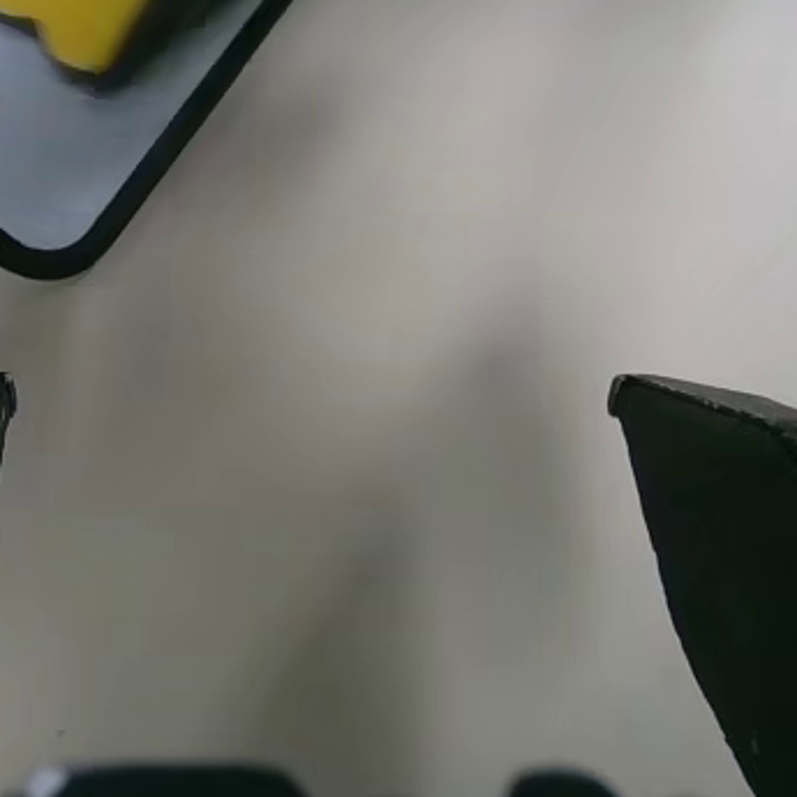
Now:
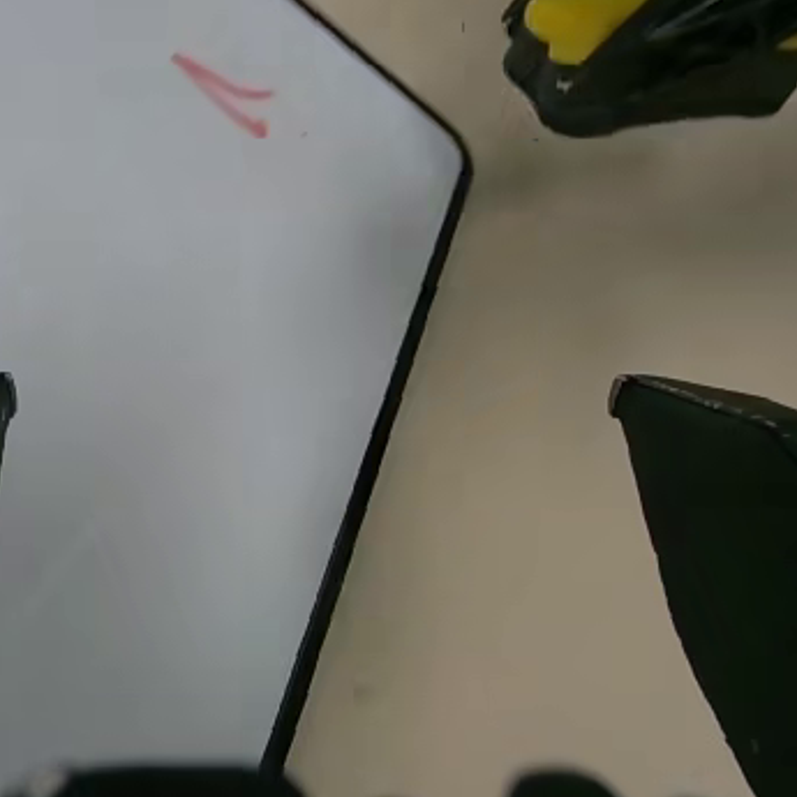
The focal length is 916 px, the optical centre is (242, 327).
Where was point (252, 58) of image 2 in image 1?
out of view
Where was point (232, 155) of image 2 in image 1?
out of view
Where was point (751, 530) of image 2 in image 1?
on the gripper
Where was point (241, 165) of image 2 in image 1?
out of view
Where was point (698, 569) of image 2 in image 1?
on the gripper
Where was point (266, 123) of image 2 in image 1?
out of view
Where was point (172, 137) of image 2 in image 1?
out of view
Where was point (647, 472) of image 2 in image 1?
on the gripper
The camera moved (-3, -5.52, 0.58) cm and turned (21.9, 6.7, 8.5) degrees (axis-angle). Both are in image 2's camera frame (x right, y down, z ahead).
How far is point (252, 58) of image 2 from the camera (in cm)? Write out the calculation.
Same point in image 1: out of view, so can't triangulate
Depth: about 23.8 cm
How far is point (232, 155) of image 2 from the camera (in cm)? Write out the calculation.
Same point in image 1: out of view, so can't triangulate
Depth: about 22.0 cm
